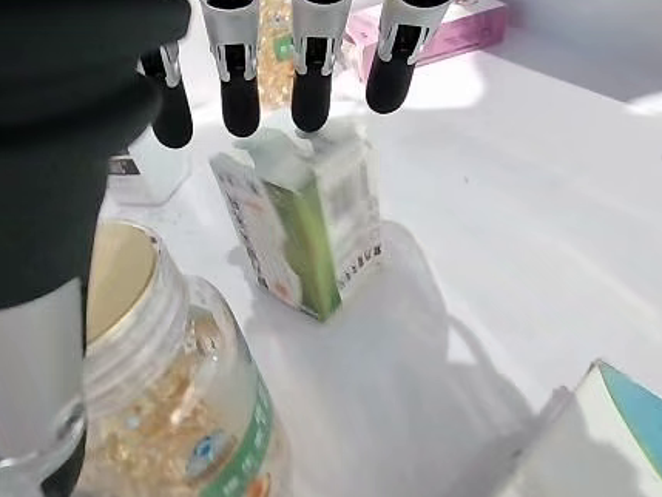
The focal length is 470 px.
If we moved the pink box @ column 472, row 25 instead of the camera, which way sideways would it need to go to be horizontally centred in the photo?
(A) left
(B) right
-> (A) left
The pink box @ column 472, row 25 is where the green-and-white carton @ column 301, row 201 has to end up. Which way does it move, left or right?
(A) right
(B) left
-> (A) right
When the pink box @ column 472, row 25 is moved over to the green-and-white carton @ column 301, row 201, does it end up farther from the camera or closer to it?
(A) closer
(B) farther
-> (A) closer
